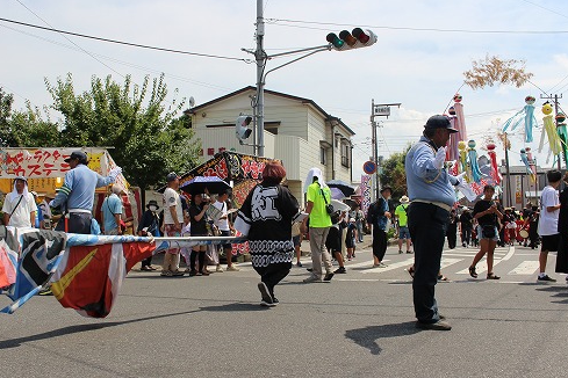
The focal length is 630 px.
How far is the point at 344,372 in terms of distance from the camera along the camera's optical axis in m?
4.31

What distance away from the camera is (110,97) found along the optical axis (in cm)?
2464

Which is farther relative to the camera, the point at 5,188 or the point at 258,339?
the point at 5,188

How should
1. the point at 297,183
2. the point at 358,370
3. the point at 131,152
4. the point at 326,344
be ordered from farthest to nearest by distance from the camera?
the point at 297,183
the point at 131,152
the point at 326,344
the point at 358,370

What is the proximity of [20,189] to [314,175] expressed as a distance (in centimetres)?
482

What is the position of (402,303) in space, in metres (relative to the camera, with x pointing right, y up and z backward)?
(1.43, -1.38, -7.62)

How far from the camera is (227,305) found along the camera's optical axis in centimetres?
739

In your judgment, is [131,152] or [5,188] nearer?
[5,188]

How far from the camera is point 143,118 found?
80.3ft

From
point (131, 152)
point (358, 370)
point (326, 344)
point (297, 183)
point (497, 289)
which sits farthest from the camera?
point (297, 183)

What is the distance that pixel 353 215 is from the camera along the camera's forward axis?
23848mm

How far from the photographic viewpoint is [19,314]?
6556 mm

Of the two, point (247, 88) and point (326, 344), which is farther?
point (247, 88)

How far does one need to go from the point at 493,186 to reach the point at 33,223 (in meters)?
8.09

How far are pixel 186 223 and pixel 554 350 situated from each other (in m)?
8.84

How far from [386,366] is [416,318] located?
185 cm

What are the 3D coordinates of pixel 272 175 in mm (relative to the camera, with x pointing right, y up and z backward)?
(-142, 161, -7578)

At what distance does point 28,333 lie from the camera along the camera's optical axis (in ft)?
18.3

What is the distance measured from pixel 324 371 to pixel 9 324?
3456 mm

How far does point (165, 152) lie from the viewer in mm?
24640

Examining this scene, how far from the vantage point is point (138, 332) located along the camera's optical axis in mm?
5661

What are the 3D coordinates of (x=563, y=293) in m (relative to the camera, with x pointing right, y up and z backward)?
(3.75, -1.41, -8.59)

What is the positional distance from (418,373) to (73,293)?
3.04 meters
